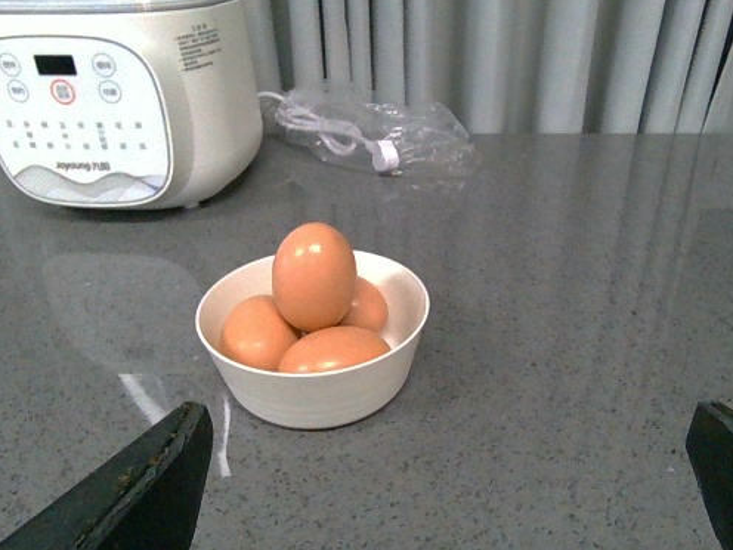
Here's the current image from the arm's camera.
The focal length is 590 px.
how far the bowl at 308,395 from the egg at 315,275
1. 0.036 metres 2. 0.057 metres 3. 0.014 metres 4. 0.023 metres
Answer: 2.
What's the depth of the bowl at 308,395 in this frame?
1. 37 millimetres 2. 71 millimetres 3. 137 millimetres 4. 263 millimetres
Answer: 4.
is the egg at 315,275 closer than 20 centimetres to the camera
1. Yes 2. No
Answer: 2.
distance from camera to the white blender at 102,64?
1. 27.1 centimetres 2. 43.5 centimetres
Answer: 2.
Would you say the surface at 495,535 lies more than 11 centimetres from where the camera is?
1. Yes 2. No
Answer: 1.
